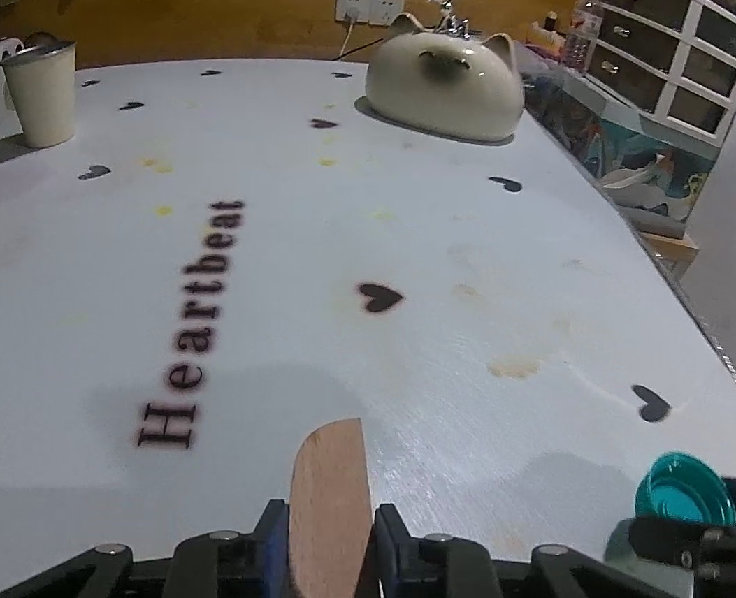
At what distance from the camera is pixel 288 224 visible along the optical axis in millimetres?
359

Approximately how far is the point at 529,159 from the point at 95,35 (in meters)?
1.238

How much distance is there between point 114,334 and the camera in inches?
10.17

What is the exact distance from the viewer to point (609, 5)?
919mm

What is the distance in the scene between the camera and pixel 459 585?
77mm

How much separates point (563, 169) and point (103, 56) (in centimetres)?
125.9

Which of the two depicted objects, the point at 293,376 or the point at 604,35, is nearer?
the point at 293,376

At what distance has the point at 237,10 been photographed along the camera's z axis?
118.4cm

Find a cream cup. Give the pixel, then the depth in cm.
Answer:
(42, 93), 41.9 cm

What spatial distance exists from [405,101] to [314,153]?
13.8 centimetres

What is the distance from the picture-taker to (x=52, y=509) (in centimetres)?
17.4

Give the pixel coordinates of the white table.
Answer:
(55,317)

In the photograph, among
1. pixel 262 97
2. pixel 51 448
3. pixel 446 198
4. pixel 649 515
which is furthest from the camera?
pixel 262 97

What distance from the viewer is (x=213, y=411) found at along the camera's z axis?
8.93 inches

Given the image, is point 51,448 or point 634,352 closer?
point 51,448

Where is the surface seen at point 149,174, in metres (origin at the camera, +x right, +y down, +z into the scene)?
(-0.182, -0.112, 0.409)

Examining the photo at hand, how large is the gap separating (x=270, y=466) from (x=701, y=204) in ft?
3.782

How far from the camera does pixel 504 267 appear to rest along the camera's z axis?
350 mm

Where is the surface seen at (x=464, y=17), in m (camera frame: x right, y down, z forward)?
(0.264, -0.769, 1.243)

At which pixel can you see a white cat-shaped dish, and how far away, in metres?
(443,86), 0.506 metres
